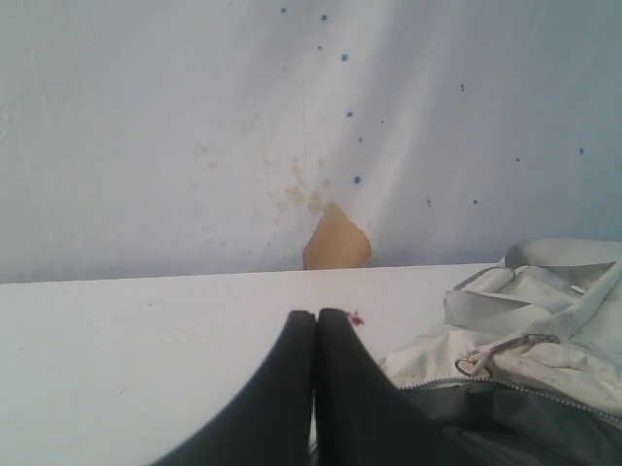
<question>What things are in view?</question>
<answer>A white surface, a speckled pale wall, a tan lump-shaped object, a crumpled off-white fabric item with a dark opening, and a dark pointed shape at the bottom edge.</answer>
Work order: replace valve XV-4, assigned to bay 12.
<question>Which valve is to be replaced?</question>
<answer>XV-4</answer>
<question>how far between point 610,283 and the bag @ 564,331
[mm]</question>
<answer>Approx. 116 mm</answer>
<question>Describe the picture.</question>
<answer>A dark pointed shape, likely part of the gripper, reaches over a white surface with a crumpled off-white fabric item on the right and a tan lump-shaped object at the back against a spotted pale wall.</answer>
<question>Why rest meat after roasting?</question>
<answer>Resting lets the juices settle back through the meat, so less runs out when it is cut.</answer>
